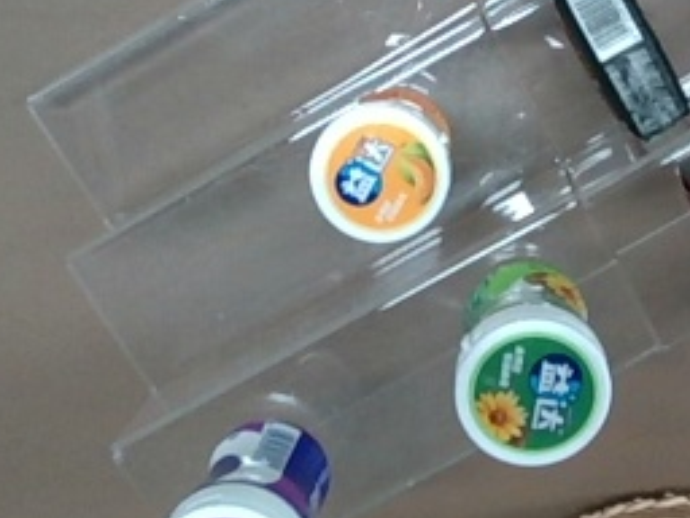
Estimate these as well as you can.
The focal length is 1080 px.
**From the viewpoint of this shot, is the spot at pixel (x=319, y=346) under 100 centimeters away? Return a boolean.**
true

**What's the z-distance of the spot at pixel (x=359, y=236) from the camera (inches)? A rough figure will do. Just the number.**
16

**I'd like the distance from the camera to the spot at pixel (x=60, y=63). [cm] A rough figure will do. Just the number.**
60

